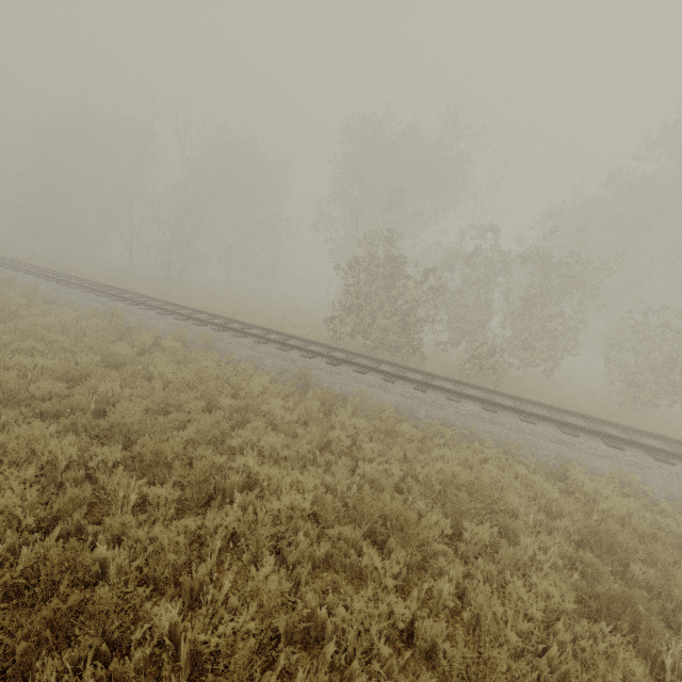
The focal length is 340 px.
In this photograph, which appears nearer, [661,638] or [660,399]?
[661,638]

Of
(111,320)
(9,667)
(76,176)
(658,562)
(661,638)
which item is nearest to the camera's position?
(9,667)

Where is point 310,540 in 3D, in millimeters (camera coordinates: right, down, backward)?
(-364, 2396, -4090)

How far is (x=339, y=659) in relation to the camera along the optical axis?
10.2 ft

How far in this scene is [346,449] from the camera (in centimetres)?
679

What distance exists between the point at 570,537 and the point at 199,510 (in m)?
5.80

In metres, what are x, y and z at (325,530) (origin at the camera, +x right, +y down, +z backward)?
(-0.20, 2.46, -4.44)

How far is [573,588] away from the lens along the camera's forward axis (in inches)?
181

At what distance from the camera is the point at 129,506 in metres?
4.21

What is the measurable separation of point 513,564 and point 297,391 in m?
6.35

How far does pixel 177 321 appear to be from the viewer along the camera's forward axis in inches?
533

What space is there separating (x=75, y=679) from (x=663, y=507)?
927cm

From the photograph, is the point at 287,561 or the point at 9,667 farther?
the point at 287,561

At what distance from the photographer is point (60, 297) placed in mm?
14484

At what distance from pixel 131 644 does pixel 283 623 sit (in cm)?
130

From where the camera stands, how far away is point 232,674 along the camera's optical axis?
2754 millimetres

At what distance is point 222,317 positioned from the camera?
1539 centimetres

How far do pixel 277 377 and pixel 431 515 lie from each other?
635cm

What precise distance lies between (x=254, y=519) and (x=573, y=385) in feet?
64.7

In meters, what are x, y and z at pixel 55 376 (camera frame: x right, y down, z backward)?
(-6.17, 0.77, -7.39)

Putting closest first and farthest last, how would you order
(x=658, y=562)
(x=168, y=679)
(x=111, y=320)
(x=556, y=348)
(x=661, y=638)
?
1. (x=168, y=679)
2. (x=661, y=638)
3. (x=658, y=562)
4. (x=111, y=320)
5. (x=556, y=348)

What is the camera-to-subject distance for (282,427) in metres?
7.10

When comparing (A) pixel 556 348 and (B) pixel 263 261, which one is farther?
(B) pixel 263 261
